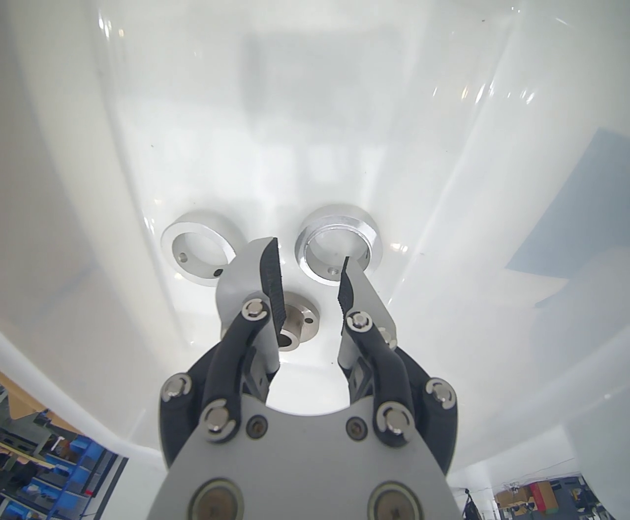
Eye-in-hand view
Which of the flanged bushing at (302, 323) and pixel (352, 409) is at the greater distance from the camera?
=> I'd go with the flanged bushing at (302, 323).
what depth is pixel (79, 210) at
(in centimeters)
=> Close to 15.1 centimeters.
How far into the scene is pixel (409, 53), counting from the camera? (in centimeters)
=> Looks like 8.9 centimeters.
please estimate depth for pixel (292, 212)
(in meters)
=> Somewhere near 0.137 meters.
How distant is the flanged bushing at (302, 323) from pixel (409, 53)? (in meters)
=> Roughly 0.164 meters.
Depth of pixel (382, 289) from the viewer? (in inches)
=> Roughly 6.5 inches.
